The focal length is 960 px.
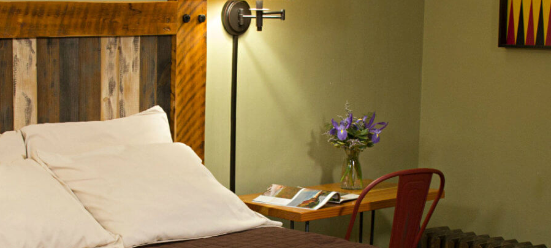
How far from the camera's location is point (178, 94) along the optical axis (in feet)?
12.4

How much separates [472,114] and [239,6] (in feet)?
4.55

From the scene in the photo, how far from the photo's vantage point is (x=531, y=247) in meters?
4.26

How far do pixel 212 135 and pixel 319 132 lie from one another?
2.12 ft

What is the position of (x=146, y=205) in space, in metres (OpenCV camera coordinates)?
(-0.41, 0.26, 3.07)

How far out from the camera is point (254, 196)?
3.99 metres

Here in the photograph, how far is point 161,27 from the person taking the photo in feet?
12.1

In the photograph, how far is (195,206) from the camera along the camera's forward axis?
317 centimetres

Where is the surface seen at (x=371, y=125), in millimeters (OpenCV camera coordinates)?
(423, 6, 4275)

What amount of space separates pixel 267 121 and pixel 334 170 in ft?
1.64

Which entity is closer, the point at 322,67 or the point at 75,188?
the point at 75,188

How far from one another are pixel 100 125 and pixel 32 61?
34 cm

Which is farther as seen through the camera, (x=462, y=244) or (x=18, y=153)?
(x=462, y=244)

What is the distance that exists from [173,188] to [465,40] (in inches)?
81.4

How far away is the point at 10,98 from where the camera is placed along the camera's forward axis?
3274 millimetres

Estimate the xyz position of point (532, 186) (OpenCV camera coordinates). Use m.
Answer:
(1.19, 0.29, 4.54)

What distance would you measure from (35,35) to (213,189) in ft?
2.69

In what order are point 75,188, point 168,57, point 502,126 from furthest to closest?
point 502,126, point 168,57, point 75,188

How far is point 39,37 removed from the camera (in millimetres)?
3333

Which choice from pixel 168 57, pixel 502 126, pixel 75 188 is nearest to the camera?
pixel 75 188

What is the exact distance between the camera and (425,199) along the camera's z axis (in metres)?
3.86

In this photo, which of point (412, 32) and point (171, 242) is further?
point (412, 32)

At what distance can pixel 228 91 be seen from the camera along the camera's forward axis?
4.04 m
